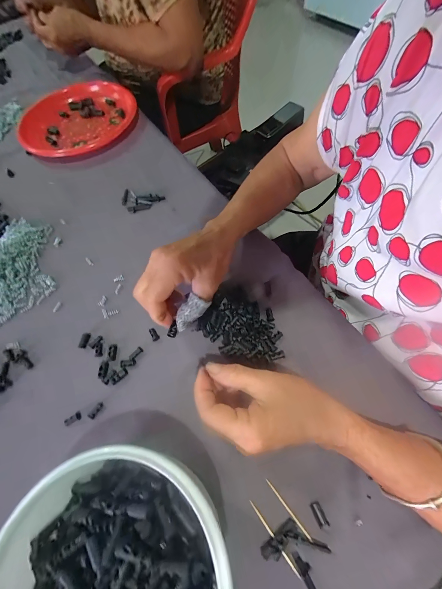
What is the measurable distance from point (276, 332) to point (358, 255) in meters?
0.120

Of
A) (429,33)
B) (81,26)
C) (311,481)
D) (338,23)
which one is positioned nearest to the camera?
(429,33)

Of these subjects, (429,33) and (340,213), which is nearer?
(429,33)

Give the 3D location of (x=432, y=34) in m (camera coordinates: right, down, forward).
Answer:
(0.124, -0.153, 0.146)

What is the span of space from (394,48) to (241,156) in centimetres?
48.6

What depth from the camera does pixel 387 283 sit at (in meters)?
0.230

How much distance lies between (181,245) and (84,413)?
0.689 feet

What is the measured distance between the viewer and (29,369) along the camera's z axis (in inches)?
11.56

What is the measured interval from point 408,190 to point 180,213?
0.925 feet

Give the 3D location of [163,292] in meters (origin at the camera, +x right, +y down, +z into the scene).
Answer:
(-0.054, -0.002, 0.232)

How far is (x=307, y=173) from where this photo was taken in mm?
321

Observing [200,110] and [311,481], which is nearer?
[311,481]

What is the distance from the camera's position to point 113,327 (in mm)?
308

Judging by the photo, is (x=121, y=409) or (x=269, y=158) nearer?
(x=121, y=409)

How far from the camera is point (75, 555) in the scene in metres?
0.176

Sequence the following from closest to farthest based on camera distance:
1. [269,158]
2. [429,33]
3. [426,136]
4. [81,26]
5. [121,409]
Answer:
1. [429,33]
2. [426,136]
3. [121,409]
4. [269,158]
5. [81,26]

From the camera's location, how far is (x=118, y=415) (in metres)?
0.264

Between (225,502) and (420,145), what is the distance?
325 mm

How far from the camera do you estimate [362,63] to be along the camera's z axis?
188mm

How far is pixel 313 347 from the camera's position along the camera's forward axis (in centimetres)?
29.3

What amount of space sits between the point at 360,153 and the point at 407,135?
1.63 inches

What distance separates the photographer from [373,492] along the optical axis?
21.9cm

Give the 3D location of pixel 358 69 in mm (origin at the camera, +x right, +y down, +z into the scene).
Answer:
(107, -174, 193)
